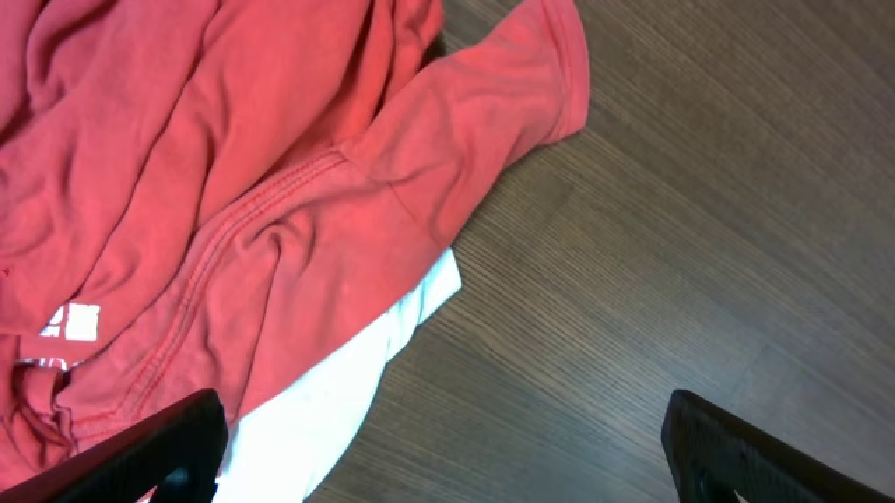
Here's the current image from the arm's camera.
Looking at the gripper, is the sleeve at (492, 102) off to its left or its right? Right.
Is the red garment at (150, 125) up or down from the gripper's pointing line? Up.
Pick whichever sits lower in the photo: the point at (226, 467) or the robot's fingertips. The point at (226, 467).
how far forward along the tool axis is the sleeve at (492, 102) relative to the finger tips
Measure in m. 0.143 m.
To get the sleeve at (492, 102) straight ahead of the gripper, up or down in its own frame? Up.
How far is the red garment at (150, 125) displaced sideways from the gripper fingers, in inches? Left: 4.4 in.
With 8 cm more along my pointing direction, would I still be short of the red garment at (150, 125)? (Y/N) Y.
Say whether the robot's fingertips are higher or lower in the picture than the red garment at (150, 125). Lower.
